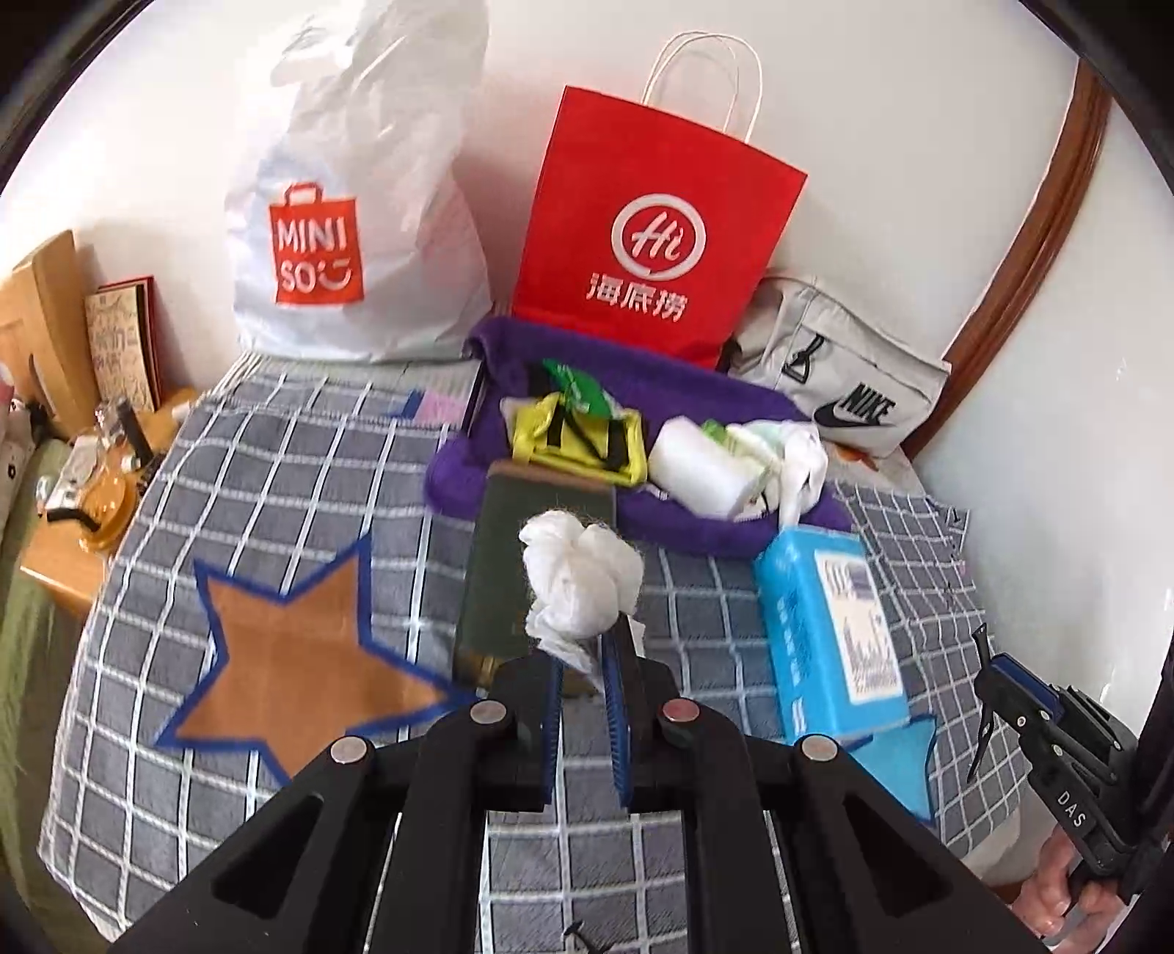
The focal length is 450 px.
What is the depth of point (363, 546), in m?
0.267
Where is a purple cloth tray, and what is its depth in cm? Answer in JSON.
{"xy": [662, 389], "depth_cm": 45.1}
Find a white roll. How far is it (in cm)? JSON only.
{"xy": [711, 481], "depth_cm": 32.8}
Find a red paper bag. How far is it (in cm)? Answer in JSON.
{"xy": [658, 220], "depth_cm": 33.1}
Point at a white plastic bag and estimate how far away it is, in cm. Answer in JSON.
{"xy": [352, 236], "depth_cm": 24.4}
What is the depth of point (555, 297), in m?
0.397
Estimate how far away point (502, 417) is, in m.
0.353
